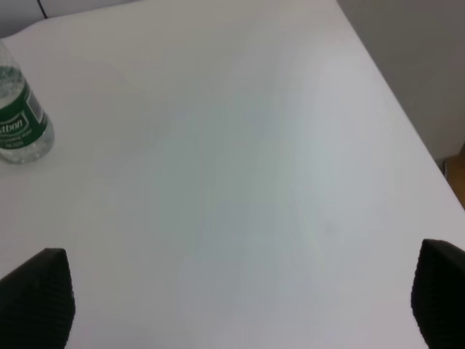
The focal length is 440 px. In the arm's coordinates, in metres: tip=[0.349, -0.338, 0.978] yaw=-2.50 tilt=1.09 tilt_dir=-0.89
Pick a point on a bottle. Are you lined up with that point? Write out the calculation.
Bottle: at (17, 123)
Spot straight below the gripper: below the picture
Error right in the picture: about -0.221 m
Error up in the picture: about 0.262 m
Picture right, in the arm's axes = (cos(yaw), sin(yaw)) = (cos(-2.50), sin(-2.50)) = (-0.801, -0.598)
Picture up, in the arm's axes = (-sin(yaw), cos(yaw)) = (0.598, -0.801)
Move = error right * picture right + error up * picture up = -0.221 * (-0.801, -0.598) + 0.262 * (0.598, -0.801) = (0.334, -0.078) m
Goal = tip + move = (0.349, -0.338) + (0.334, -0.078) = (0.683, -0.416) m
Length of the move = sqrt(0.334^2 + (-0.078)^2) = 0.343 m
Lined up (within 0.02 m)? 0.343 >= 0.02, so no
